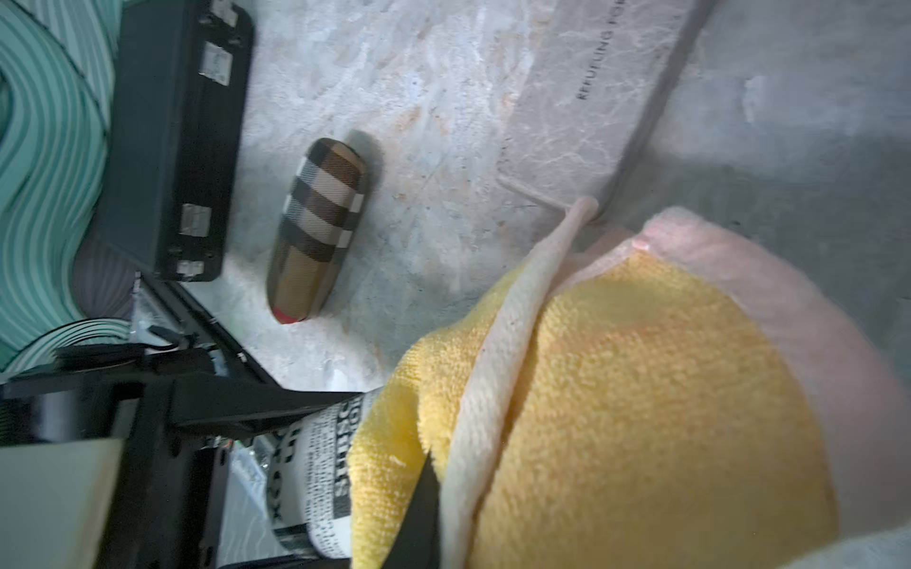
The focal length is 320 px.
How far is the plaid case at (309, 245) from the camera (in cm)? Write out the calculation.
True span ≈ 15.8 cm
Opposite edges: (283, 323), (345, 144)
Span in the image = √((345 − 283)² + (323 − 144)²) = 189 px
Depth = focal length × true span ÷ span in the image = 320 × 15.8 ÷ 189 = 26.8 cm
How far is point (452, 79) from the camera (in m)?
0.245
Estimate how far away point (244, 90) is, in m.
0.382
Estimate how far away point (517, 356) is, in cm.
8.3
